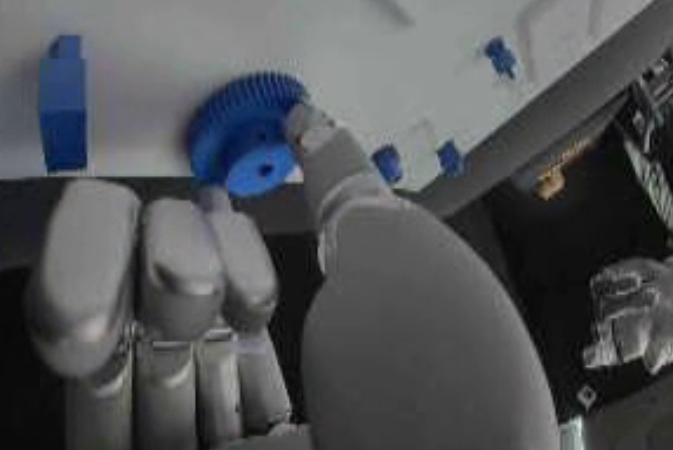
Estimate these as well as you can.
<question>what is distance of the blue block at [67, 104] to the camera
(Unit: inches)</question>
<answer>2.5</answer>
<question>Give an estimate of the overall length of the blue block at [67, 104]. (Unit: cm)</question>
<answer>3.2</answer>
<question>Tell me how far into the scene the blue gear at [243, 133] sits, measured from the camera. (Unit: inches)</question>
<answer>4.7</answer>
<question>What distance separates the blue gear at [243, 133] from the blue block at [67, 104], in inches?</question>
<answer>2.7</answer>
